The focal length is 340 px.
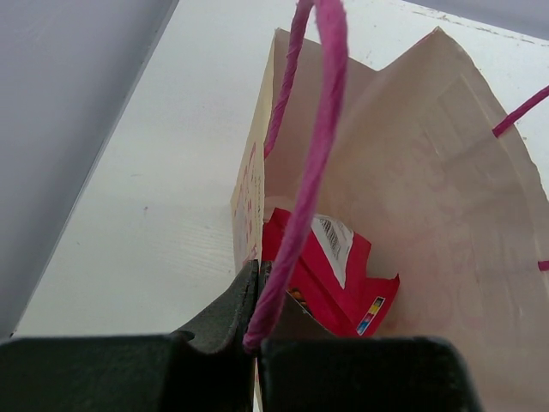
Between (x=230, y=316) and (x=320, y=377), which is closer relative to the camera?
(x=320, y=377)

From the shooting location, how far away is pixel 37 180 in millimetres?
378

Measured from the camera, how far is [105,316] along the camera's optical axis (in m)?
0.37

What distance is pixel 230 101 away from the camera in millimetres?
470

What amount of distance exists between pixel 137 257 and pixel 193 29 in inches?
13.78

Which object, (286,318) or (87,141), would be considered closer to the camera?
(286,318)

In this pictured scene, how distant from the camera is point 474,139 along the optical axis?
7.61 inches

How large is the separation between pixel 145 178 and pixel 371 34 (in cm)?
41.3

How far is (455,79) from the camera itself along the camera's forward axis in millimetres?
194

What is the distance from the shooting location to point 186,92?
468mm

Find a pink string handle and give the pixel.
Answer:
(316, 154)

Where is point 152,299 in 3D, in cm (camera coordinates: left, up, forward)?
(14.6, -10.3, 38.0)

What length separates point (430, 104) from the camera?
207 millimetres

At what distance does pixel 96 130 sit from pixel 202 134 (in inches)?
5.51

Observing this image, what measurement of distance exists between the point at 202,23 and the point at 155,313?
16.71 inches

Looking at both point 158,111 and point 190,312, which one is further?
point 158,111

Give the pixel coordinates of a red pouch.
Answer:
(334, 275)

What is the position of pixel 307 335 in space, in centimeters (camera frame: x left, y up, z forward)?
(-0.6, -2.8, 7.4)

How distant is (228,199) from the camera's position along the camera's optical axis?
0.42 m
